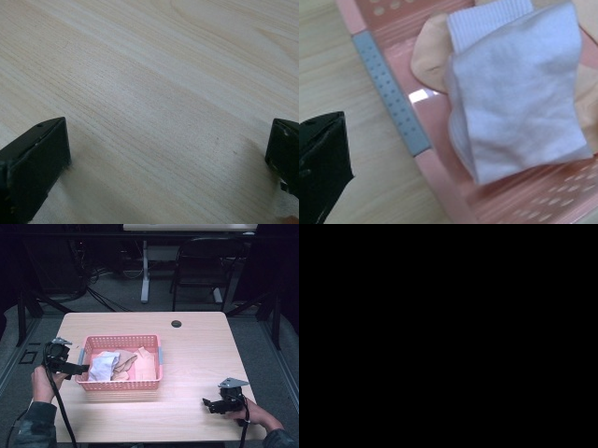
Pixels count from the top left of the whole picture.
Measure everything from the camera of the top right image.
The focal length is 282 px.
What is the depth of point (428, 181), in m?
0.14
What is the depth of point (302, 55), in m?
0.25
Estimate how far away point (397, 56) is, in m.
0.25
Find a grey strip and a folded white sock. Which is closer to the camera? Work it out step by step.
Grey strip: pixel (392, 94), depth ≈ 15.1 cm
Folded white sock: pixel (518, 101), depth ≈ 18.4 cm
Depths: 15.1 < 18.4
Closer: grey strip
